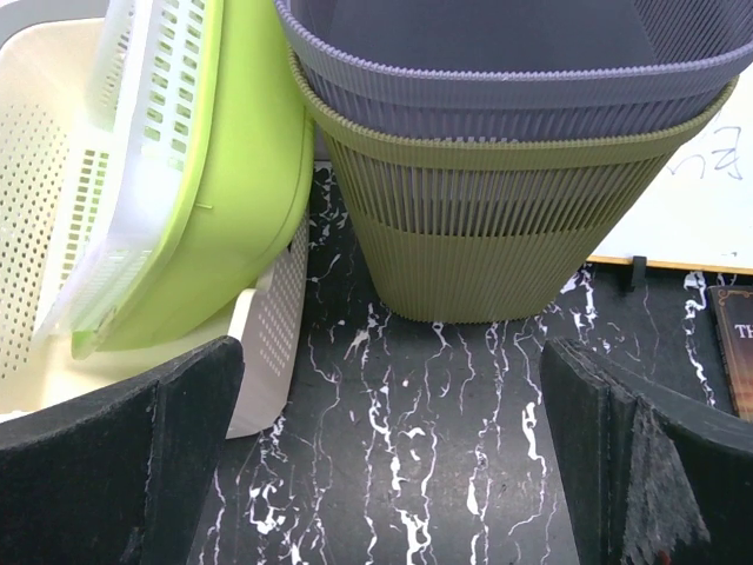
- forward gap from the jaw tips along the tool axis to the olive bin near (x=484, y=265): 17.3cm
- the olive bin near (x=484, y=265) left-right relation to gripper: right
